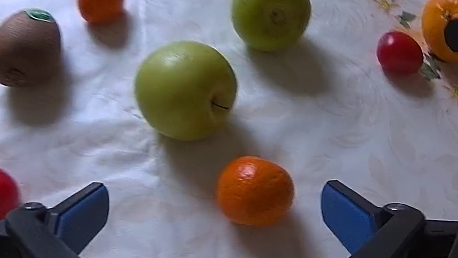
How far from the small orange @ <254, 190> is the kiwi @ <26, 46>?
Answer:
0.158m
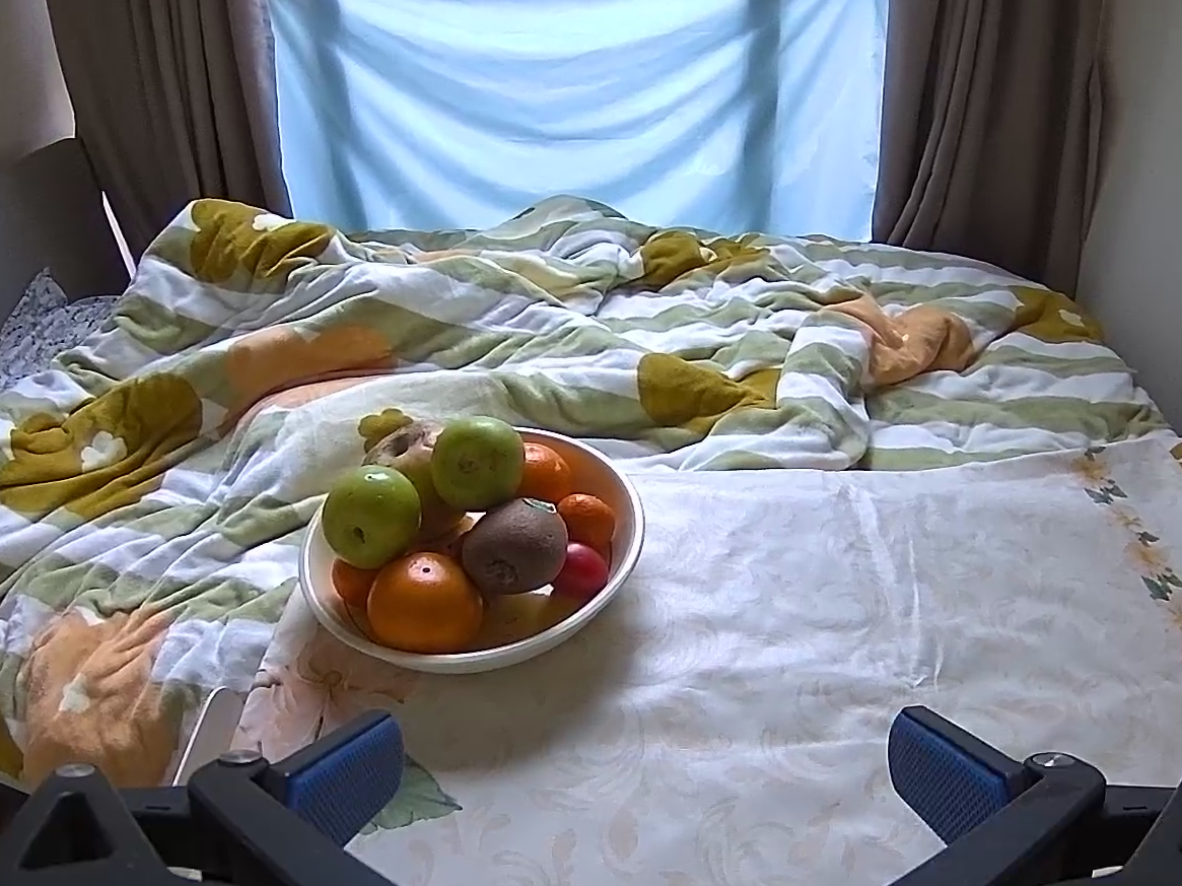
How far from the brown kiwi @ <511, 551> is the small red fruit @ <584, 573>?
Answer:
0.049m
